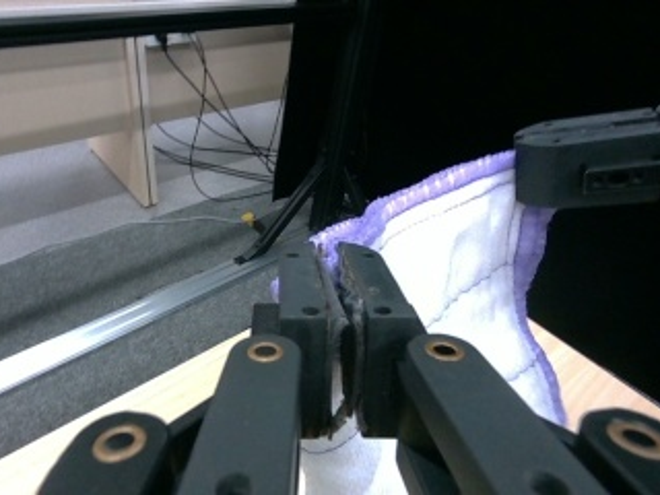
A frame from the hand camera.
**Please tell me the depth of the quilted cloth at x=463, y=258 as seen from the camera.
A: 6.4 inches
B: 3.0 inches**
A: 6.4 inches

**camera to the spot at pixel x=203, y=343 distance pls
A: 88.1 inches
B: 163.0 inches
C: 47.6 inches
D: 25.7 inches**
C: 47.6 inches

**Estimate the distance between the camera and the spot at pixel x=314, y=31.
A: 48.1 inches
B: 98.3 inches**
A: 48.1 inches

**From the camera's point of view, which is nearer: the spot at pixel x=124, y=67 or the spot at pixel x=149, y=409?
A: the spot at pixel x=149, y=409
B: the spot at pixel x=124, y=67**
A: the spot at pixel x=149, y=409

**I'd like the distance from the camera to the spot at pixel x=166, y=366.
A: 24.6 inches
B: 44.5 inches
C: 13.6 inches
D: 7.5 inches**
B: 44.5 inches

